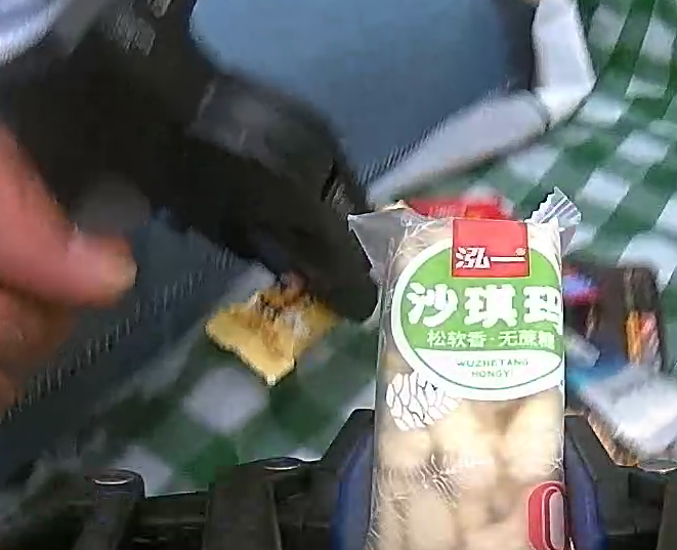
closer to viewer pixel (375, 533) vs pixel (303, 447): pixel (375, 533)
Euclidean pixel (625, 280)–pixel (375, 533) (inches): 12
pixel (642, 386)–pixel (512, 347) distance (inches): 8
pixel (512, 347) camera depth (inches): 5
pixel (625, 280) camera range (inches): 15
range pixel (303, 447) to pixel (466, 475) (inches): 9
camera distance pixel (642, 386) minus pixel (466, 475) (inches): 7
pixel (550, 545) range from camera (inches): 5
